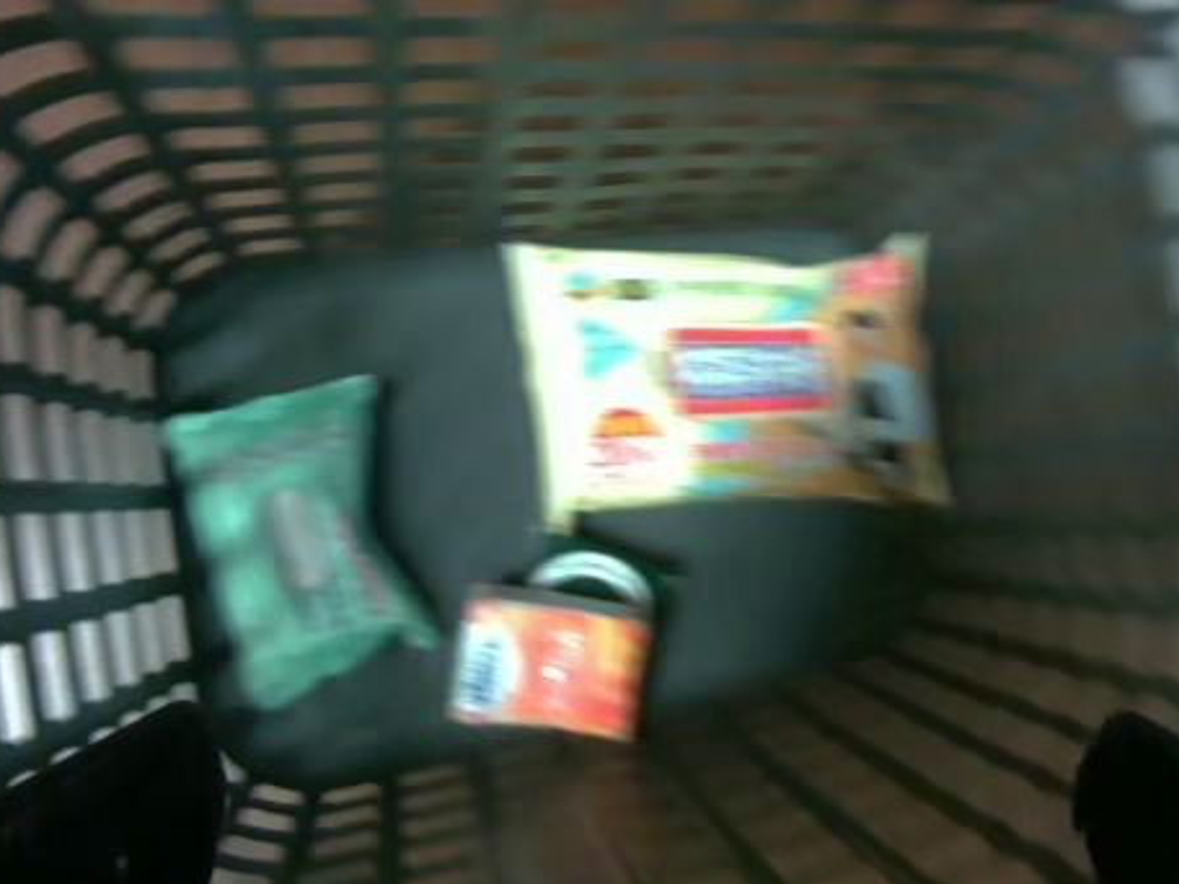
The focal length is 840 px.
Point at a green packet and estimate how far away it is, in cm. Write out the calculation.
Position in the image: (314, 595)
Opposite edges: (268, 399), (333, 673)
Span in the image = sqrt((333 - 268)^2 + (673 - 399)^2) = 282 px
True span: about 11.8 cm
Distance from the camera = focal length * true span / span in the image = 840 * 11.8 / 282 = 35.1 cm
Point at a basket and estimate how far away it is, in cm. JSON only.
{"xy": [117, 156], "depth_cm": 25.4}
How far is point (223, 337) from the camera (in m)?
0.365
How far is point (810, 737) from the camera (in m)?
0.364
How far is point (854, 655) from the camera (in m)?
0.436
